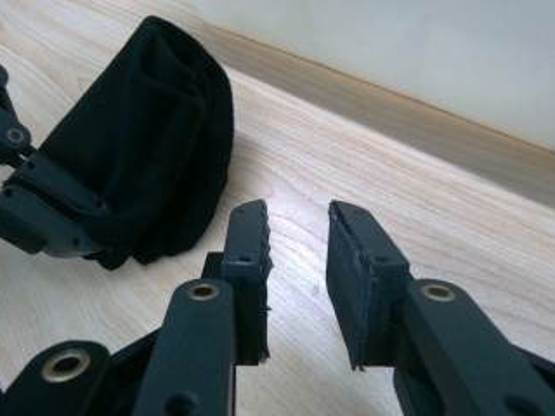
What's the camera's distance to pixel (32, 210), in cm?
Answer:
Approximately 12.5 cm
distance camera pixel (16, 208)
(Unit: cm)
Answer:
Approximately 12.1 cm
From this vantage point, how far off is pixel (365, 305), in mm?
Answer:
Approximately 75 mm
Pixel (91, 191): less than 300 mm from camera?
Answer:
Yep
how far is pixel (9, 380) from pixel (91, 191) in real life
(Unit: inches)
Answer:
Approximately 3.3 in
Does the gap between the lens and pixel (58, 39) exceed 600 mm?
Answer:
Nope
